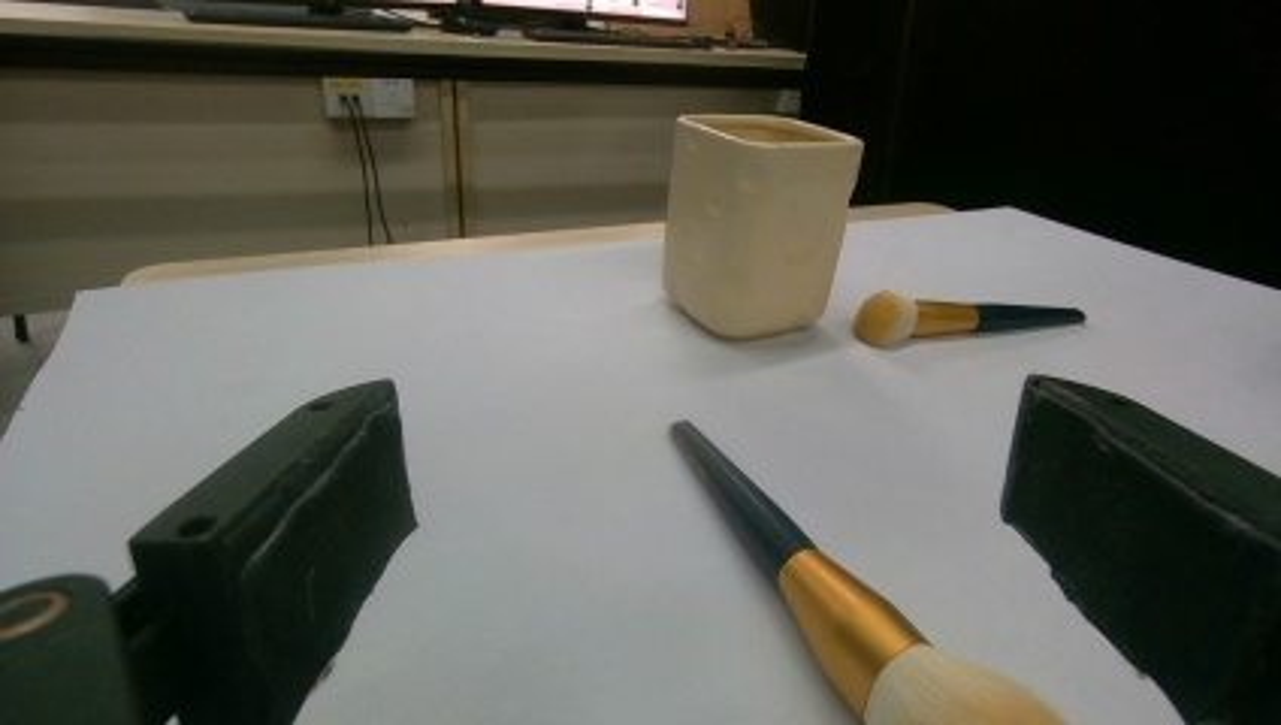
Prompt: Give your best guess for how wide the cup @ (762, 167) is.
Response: around 9cm

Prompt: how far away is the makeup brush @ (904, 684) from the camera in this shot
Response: around 15cm

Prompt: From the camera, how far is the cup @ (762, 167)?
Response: around 32cm

